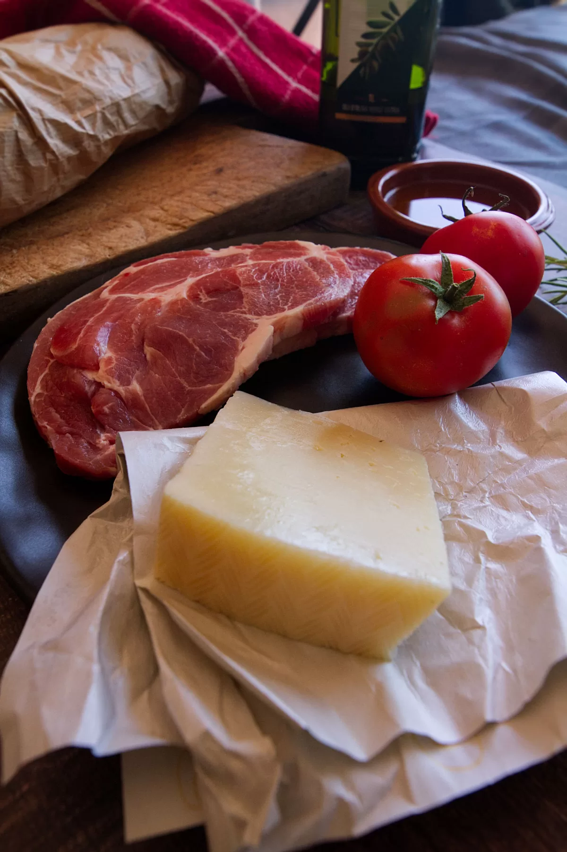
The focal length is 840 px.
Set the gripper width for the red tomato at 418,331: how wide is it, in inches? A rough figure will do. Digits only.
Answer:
3
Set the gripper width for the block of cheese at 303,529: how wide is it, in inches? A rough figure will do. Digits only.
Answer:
4
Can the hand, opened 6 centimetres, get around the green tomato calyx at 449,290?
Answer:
Yep.
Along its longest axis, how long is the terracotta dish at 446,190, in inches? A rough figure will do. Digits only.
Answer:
4
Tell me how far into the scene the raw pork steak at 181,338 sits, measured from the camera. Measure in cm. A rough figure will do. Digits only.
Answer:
42
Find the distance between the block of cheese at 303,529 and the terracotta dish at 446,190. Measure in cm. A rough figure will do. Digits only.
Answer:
32
